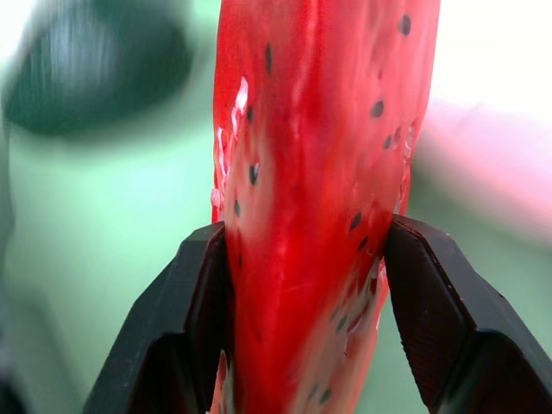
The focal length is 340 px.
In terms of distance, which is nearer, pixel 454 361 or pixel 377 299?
pixel 454 361

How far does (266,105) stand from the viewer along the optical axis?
6.1cm

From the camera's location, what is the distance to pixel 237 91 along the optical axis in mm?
73

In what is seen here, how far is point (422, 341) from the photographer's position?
0.07 metres

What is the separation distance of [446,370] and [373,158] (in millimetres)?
42

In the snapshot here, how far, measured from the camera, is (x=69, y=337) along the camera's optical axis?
13.7 centimetres

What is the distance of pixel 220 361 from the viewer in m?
0.08

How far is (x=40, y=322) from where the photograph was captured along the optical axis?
0.462 ft

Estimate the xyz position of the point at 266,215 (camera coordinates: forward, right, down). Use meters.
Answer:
(0.062, -0.001, 0.002)

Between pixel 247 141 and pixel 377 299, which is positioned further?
pixel 377 299

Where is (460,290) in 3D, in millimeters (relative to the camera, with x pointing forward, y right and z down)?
(62, 34, 15)

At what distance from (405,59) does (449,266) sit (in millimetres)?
41

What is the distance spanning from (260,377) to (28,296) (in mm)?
129

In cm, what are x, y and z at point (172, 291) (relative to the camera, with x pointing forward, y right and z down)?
(6.4, -1.8, 1.6)

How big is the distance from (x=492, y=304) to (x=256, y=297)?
0.04 metres

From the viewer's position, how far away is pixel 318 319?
2.58 inches

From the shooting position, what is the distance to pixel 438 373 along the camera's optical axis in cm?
6.5

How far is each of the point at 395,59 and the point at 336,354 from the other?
0.210 ft

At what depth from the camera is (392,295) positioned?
0.278ft

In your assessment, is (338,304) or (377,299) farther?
(377,299)

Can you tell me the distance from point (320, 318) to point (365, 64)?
0.05 meters
